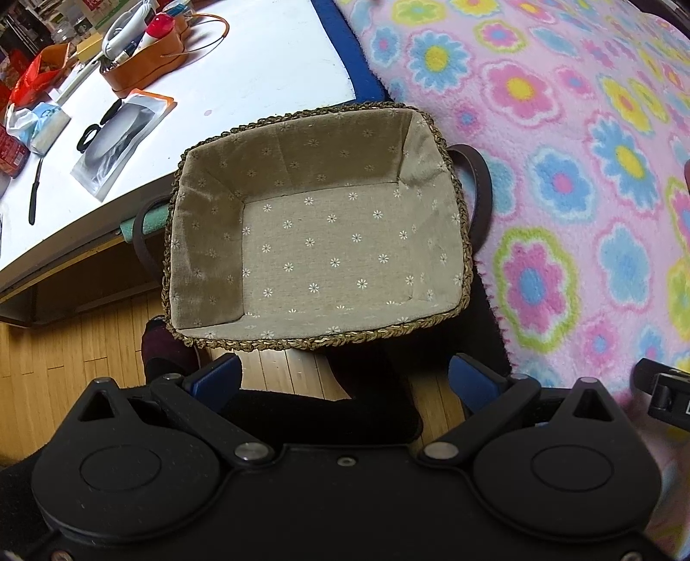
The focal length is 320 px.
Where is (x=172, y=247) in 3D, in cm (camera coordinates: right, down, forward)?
(-14.9, -2.9, 24.3)

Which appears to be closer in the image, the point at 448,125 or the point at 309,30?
the point at 448,125

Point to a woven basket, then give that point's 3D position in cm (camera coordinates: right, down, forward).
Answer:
(457, 216), at (8.0, -4.7, 22.3)

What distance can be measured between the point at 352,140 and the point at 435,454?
271 millimetres

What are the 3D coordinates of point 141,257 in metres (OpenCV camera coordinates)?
(-0.164, -0.018, 0.217)

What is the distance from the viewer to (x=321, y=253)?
0.316 metres

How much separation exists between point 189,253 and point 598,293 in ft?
1.034

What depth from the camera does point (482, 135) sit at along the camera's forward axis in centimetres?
21.1

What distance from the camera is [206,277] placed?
0.272 meters

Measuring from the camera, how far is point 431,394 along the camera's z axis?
1.611 ft

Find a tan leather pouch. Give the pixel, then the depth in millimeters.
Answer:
(147, 65), 325 millimeters

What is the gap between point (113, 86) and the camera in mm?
330

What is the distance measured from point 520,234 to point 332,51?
0.324 meters

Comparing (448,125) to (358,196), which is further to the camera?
(358,196)

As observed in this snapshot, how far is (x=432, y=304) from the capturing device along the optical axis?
0.229 metres

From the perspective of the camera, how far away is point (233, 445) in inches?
2.41

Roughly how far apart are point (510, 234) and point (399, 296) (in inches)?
4.92

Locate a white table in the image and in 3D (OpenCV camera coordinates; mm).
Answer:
(259, 74), at (-112, -259, 332)

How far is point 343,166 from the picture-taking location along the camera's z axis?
304 mm
